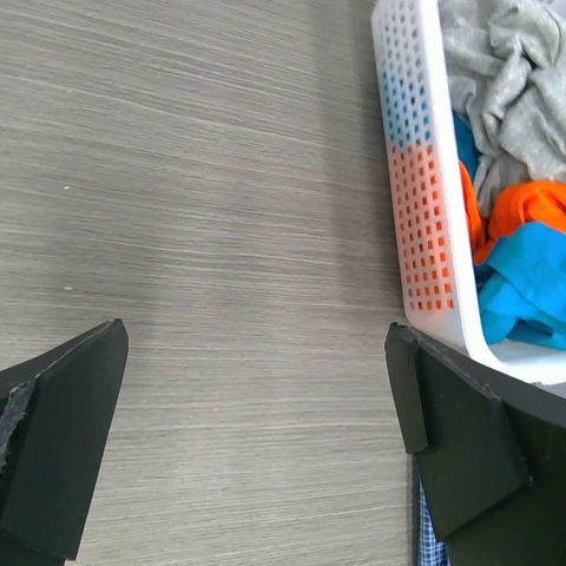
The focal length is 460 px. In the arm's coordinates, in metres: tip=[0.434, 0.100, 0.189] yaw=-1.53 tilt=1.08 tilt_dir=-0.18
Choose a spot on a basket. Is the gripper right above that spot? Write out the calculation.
Basket: pixel (441, 303)
Where the gripper would land: (165, 349)
Offset right in the picture ≈ 0.174 m
Offset up in the picture ≈ 0.032 m
Picture right, in the arm's axes = (cos(yaw), sin(yaw)) = (cos(-1.53), sin(-1.53)) = (0.041, -0.999)
Picture up, in the arm's axes = (-sin(yaw), cos(yaw)) = (0.999, 0.041)
Move = offset right × picture right + offset up × picture up = 0.174 × (0.041, -0.999) + 0.032 × (0.999, 0.041) = (0.039, -0.173) m
Goal = tip + move = (0.434, 0.100) + (0.039, -0.173) = (0.473, -0.073) m
Length of the move = √(0.039² + (-0.173)²) = 0.177 m
Lined up (within 0.02 m)? 0.177 ≥ 0.02, so no
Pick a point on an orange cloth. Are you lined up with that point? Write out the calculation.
Orange cloth: pixel (551, 203)
Where the gripper would land: (165, 349)
Offset right in the picture ≈ 0.226 m
Offset up in the picture ≈ 0.095 m
Picture right, in the arm's axes = (cos(yaw), sin(yaw)) = (cos(-1.53), sin(-1.53)) = (0.041, -0.999)
Picture up, in the arm's axes = (-sin(yaw), cos(yaw)) = (0.999, 0.041)
Move = offset right × picture right + offset up × picture up = 0.226 × (0.041, -0.999) + 0.095 × (0.999, 0.041) = (0.104, -0.222) m
Goal = tip + move = (0.434, 0.100) + (0.104, -0.222) = (0.538, -0.122) m
Length of the move = √(0.104² + (-0.222)²) = 0.245 m
Lined up (within 0.02 m)? 0.245 ≥ 0.02, so no
